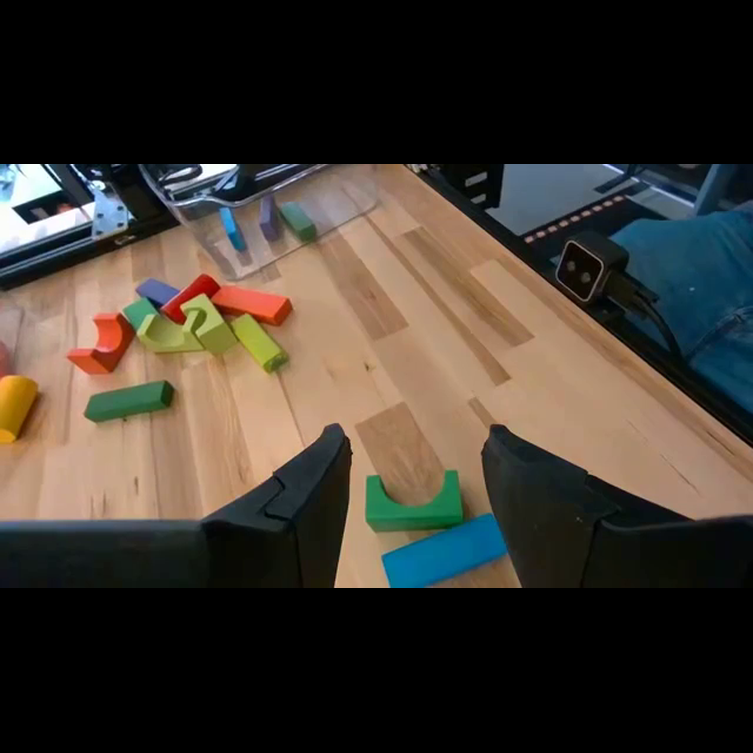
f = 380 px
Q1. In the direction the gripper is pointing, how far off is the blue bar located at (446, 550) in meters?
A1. 0.086 m

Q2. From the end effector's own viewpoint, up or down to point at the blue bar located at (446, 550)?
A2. down

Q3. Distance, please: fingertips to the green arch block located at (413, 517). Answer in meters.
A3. 0.140 m

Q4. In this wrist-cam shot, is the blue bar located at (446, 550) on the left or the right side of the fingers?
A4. right

